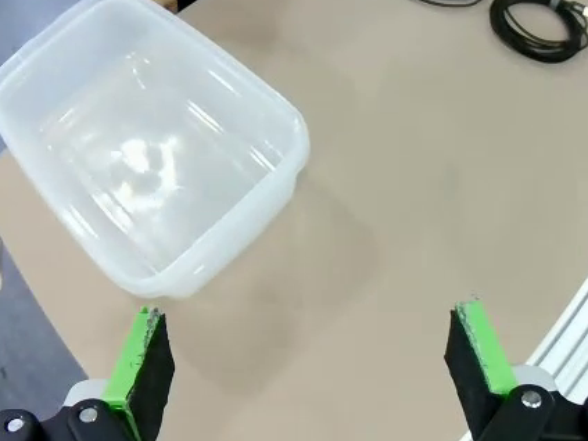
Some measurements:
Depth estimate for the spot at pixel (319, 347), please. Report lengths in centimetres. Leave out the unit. 45.9
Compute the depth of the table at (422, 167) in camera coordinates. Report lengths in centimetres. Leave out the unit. 52.1
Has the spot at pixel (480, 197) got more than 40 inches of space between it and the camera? Nope
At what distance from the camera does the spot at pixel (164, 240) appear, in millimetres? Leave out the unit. 500
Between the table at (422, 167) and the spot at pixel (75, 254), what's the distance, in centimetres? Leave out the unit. 38.5
